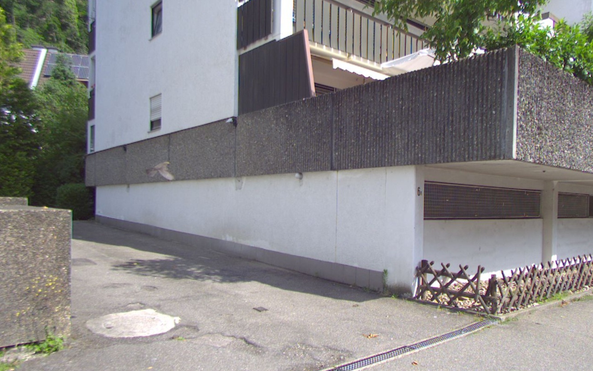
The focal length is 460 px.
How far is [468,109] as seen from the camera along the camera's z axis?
19.5 feet

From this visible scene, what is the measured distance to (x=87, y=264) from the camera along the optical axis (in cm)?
863

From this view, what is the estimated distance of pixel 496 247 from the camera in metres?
8.53

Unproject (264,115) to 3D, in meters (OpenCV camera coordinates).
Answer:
(-0.66, -1.39, 9.63)

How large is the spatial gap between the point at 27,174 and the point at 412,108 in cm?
2025

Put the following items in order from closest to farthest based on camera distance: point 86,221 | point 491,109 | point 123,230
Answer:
point 491,109 → point 123,230 → point 86,221

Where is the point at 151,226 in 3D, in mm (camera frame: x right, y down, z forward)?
(-4515, 1238, 14510)

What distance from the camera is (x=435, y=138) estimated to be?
631 cm

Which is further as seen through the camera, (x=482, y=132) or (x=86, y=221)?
(x=86, y=221)

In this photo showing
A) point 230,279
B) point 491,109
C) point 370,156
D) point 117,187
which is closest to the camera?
point 491,109

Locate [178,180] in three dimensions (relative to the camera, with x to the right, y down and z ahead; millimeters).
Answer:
(-3303, -133, 13039)

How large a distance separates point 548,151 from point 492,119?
1.06 meters

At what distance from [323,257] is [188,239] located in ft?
17.9

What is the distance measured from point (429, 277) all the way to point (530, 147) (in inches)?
99.4

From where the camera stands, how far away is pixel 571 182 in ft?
35.4

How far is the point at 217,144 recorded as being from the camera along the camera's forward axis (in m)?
11.2

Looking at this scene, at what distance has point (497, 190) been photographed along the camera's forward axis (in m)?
8.70

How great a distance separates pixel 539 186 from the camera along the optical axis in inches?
382

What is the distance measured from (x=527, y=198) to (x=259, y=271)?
19.1 feet

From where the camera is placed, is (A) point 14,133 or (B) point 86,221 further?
(A) point 14,133

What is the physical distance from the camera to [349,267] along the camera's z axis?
7.65 metres

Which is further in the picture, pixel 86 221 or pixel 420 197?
pixel 86 221

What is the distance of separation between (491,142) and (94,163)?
1731 centimetres
